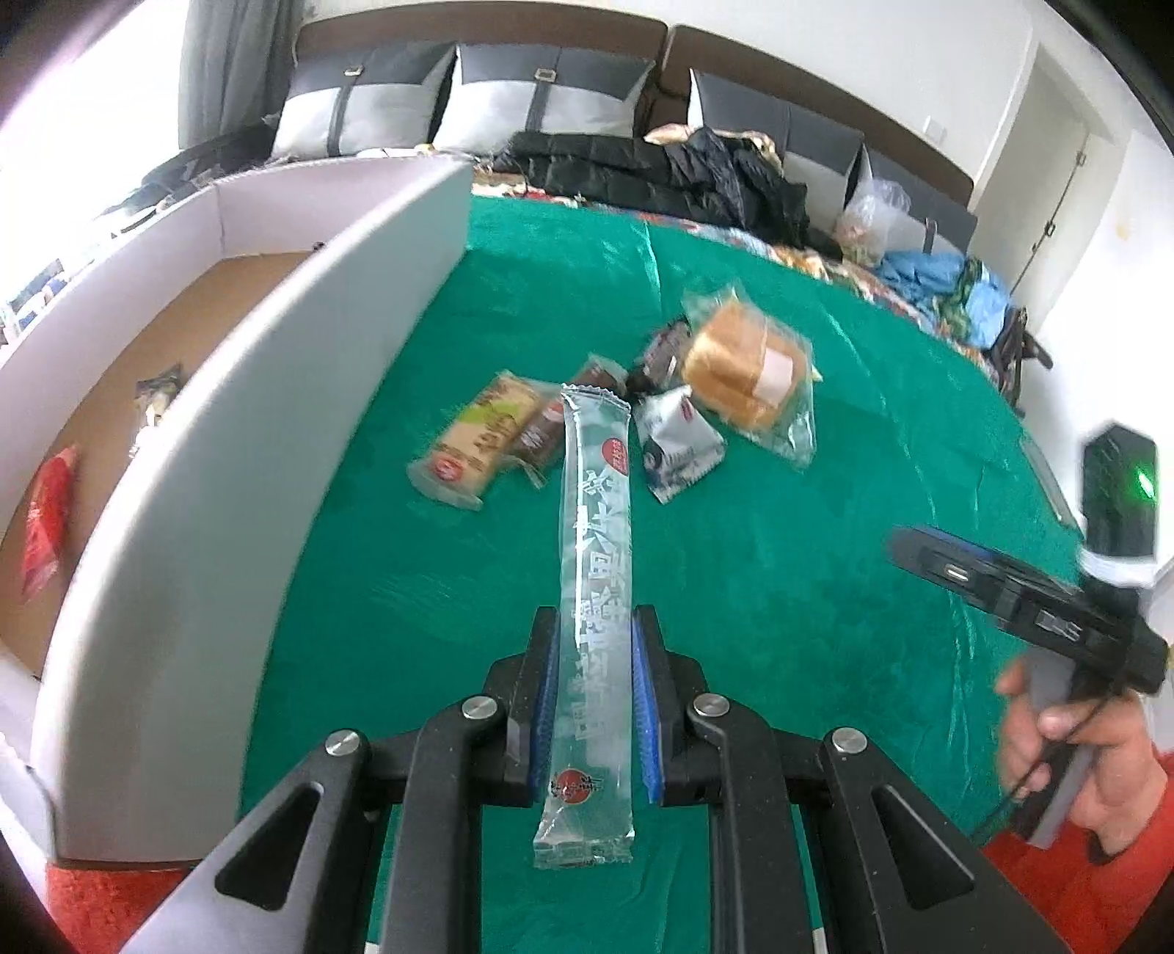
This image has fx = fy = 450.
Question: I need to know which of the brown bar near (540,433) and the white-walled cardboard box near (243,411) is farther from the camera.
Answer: That's the brown bar.

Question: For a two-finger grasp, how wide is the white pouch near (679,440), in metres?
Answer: Approximately 0.040 metres.

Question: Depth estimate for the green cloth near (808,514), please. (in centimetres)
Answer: The camera is 25.7 centimetres from the green cloth near (808,514).

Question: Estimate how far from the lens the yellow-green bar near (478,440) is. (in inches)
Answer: About 8.6 inches from the camera.

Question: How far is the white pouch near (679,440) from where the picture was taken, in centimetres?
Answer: About 23.3 centimetres.

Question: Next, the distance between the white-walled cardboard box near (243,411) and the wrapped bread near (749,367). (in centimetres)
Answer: About 26.4 centimetres, straight-line.

